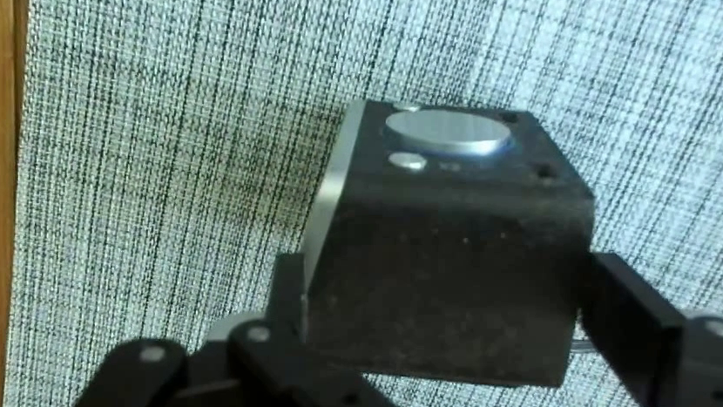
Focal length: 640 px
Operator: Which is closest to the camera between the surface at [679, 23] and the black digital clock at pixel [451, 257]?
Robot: black digital clock at pixel [451, 257]
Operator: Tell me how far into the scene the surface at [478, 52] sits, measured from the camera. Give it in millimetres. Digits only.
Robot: 248
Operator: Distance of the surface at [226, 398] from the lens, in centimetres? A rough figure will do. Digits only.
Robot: 11
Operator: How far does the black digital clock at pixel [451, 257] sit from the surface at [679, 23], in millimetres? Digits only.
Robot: 151
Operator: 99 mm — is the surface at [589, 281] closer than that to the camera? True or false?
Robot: false
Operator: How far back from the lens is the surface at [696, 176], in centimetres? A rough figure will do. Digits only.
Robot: 26
